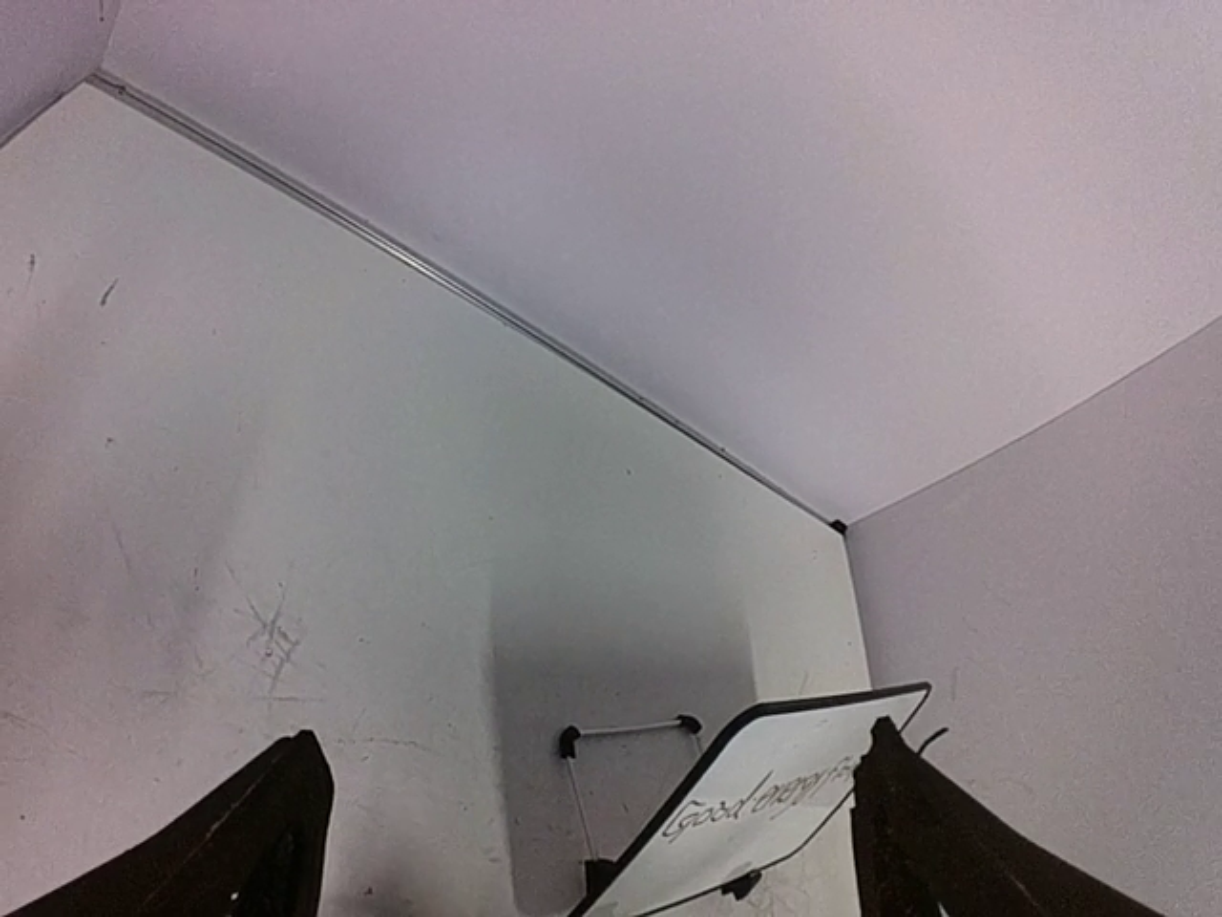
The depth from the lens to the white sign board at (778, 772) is 34.3 centimetres.
